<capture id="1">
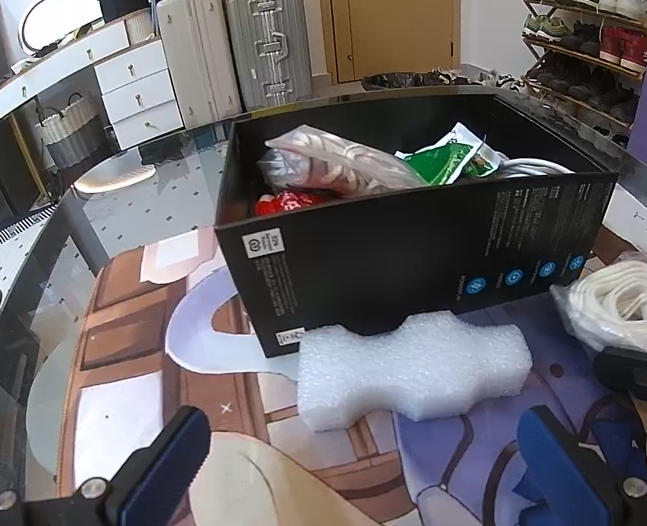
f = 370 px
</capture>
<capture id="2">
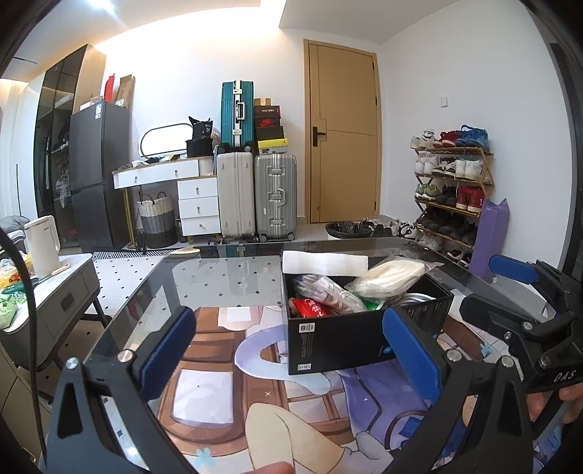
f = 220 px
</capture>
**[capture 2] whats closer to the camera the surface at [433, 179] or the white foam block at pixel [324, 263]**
The white foam block at pixel [324, 263].

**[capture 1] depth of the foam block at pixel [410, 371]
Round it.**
Approximately 13 cm.

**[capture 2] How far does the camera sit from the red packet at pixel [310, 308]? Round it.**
Approximately 21 cm.

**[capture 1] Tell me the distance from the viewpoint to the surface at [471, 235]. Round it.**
Approximately 14 cm.

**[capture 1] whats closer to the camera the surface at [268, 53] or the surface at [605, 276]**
The surface at [605, 276].

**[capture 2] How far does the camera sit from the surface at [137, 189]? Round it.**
Approximately 185 cm.

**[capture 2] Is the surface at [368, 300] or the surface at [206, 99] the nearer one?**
The surface at [368, 300].

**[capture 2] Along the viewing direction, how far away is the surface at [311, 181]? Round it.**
Approximately 231 cm.

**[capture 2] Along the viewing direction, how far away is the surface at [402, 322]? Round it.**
Approximately 9 cm.

